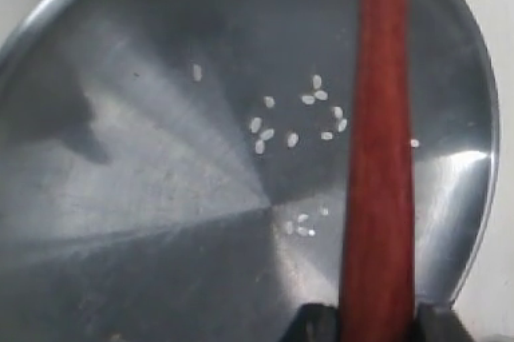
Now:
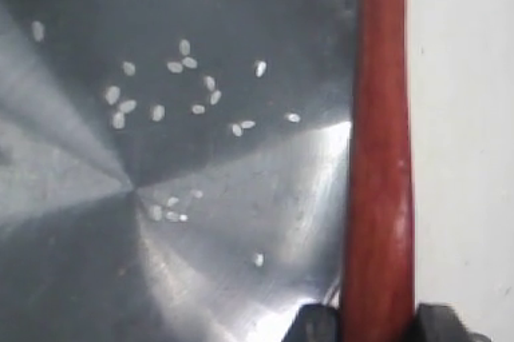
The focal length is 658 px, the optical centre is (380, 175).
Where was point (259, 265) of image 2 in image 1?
hidden
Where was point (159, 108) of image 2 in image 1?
[294, 136]
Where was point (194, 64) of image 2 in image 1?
[325, 97]
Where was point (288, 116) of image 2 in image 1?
[409, 142]
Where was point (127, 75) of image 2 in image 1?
[268, 107]
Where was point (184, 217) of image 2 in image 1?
[312, 232]
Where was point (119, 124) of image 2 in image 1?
[260, 150]
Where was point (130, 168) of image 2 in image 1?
[268, 188]
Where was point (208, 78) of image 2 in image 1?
[336, 108]
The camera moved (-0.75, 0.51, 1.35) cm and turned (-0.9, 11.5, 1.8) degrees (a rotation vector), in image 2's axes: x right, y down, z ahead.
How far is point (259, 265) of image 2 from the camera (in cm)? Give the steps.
In image 1: hidden, so can't triangulate
Depth by eye: about 25.4 cm
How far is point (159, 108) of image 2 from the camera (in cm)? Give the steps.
In image 1: (294, 136)
Lens distortion: small
Without the rotation = (294, 136) rotated by (0.9, -11.5, -1.8) degrees = (153, 128)
Shift in y = 128 - 108 = 20 px
Pixels from centre = 128 - 175 = -47 px
Depth = (focal length * move down - pixels from centre * move ahead) / shift = (658 * 0.51 - (-47) * 1.35) / 20 = (335.58 - (-63.45)) / 20 = 399.03 / 20 = 20.0 cm
